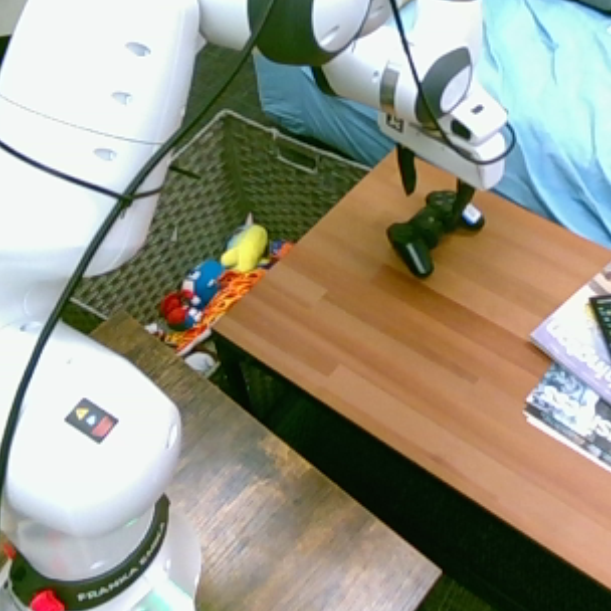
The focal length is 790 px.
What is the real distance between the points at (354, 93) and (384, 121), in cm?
20.1
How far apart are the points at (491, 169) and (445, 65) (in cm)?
18.8
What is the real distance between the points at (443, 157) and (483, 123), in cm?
9.6
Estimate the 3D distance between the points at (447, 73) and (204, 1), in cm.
41.2
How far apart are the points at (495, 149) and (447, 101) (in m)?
0.136
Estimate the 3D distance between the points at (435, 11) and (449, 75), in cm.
8.1
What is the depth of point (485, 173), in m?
1.008
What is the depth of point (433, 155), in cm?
107.2
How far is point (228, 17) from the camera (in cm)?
50.6
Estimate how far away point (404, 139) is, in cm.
110.0
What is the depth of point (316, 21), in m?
0.493
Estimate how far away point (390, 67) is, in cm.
87.9
